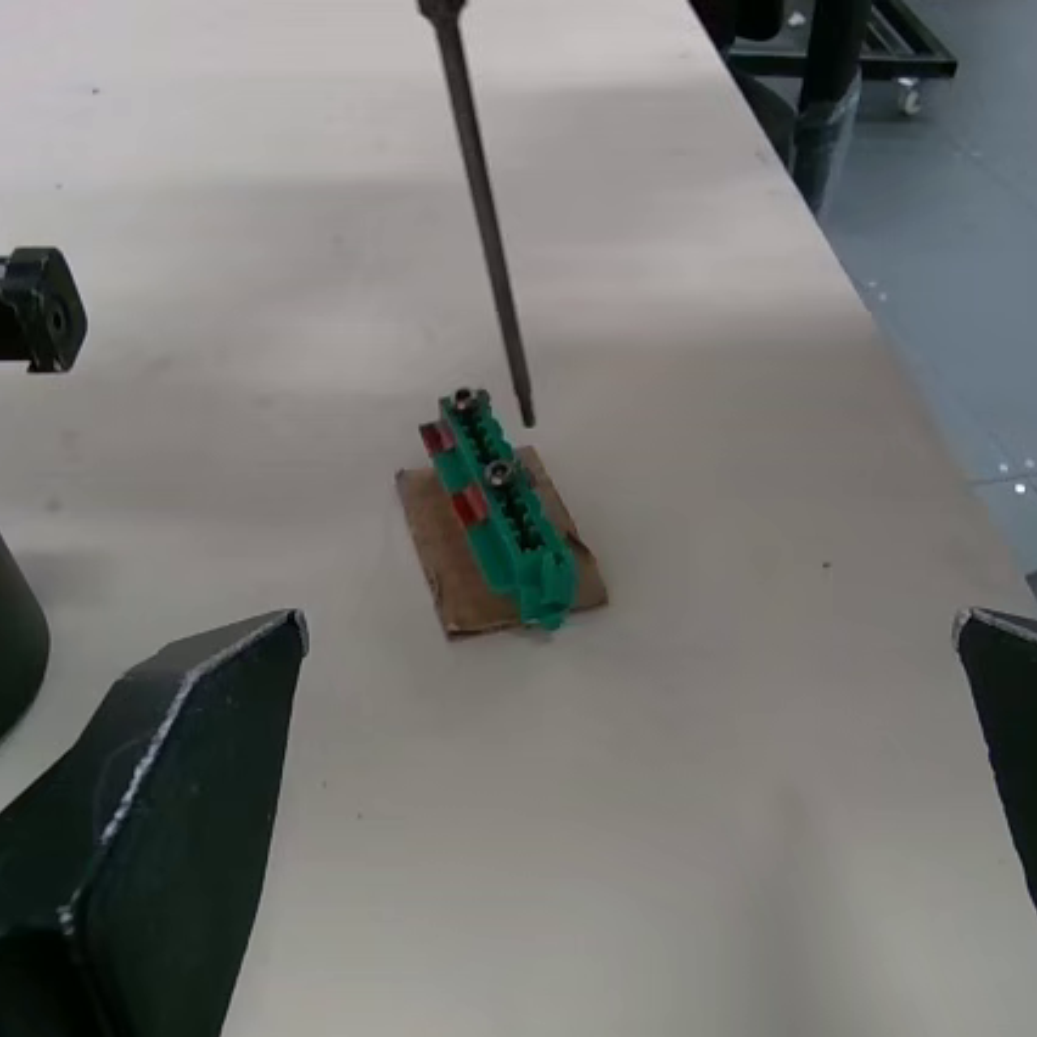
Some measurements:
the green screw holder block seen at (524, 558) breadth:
0.013 metres
